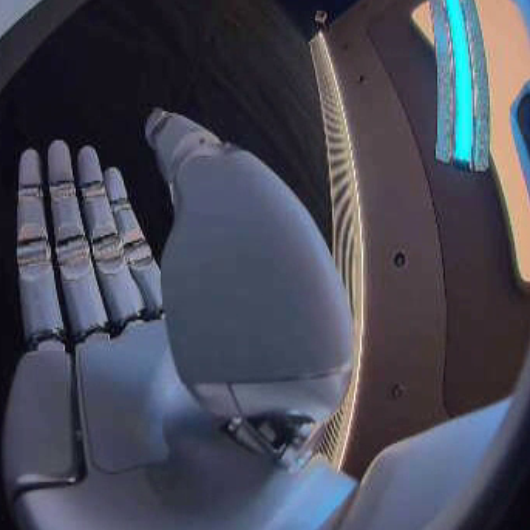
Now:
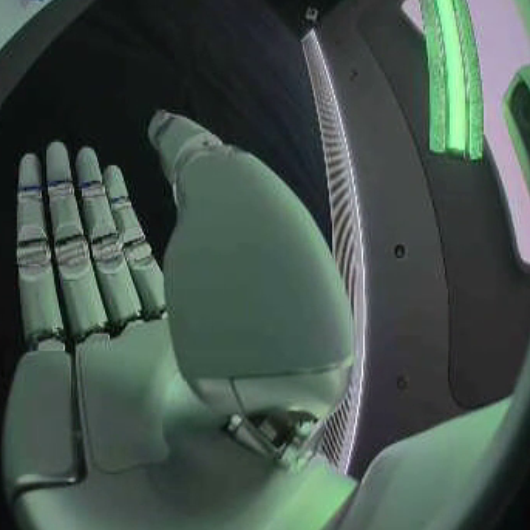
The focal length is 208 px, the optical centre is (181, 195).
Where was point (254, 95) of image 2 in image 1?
[260, 93]
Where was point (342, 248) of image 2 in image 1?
[342, 253]
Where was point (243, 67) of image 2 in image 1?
[250, 65]
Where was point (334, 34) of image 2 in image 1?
[343, 38]
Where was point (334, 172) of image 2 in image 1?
[337, 174]
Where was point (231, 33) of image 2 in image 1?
[239, 30]
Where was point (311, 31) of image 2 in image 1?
[319, 33]
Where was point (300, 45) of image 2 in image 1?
[308, 47]
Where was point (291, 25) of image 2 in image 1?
[299, 26]
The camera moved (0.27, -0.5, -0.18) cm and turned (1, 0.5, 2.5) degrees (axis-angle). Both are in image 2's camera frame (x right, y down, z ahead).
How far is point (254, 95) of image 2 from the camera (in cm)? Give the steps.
Match in image 1: (260, 93)
Lens distortion: too large to triangulate
Depth ≈ 113.7 cm
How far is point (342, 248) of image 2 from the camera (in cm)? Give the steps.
Match in image 1: (342, 253)
Lens distortion: too large to triangulate
Depth ≈ 113.6 cm
